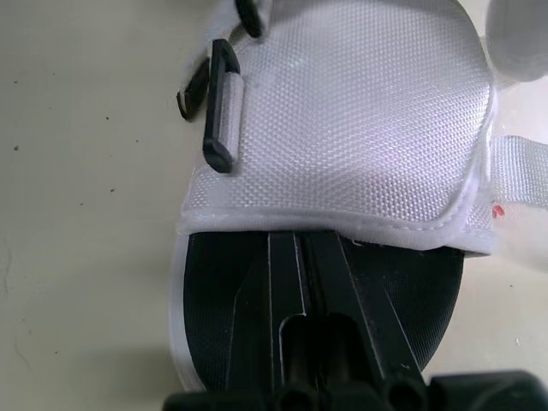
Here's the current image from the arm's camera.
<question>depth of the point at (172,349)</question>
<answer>100 mm</answer>
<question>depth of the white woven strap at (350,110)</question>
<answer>97 mm</answer>
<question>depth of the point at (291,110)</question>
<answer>95 mm</answer>
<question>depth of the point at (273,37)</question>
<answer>106 mm</answer>
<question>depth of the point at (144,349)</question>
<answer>100 mm</answer>
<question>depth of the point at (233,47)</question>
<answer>108 mm</answer>
